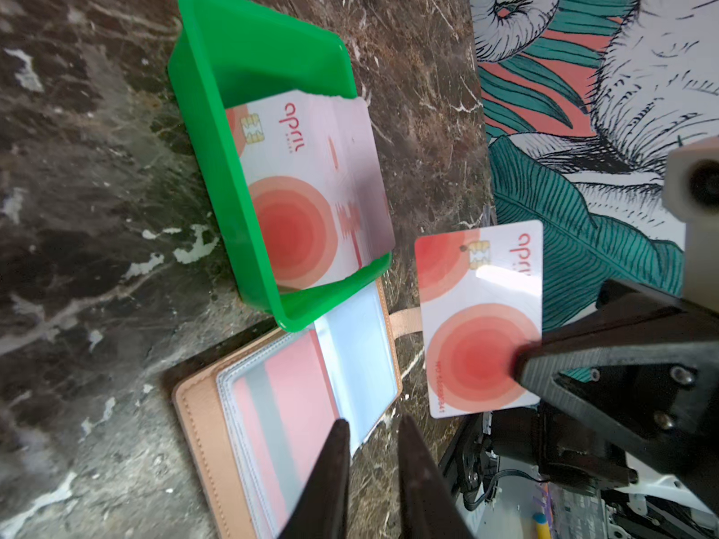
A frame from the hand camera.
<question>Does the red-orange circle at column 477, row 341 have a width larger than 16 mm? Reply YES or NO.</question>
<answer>YES</answer>
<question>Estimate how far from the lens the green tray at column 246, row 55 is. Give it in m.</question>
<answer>roughly 0.148 m</answer>
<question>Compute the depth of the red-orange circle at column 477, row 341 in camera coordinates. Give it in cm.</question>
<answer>roughly 13.0 cm</answer>
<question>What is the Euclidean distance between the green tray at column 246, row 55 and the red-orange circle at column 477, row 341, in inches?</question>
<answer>roughly 6.6 in</answer>
